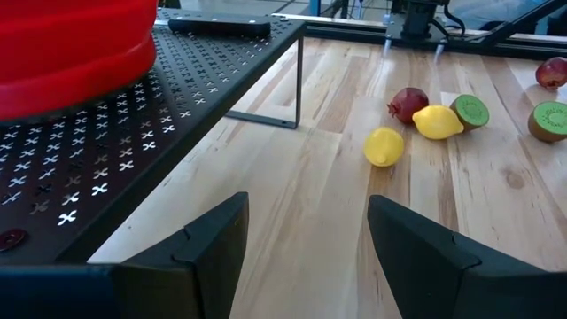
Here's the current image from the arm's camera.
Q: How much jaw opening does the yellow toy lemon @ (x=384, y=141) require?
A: Around 0.04 metres
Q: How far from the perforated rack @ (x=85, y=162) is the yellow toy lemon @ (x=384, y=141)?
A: Around 0.27 metres
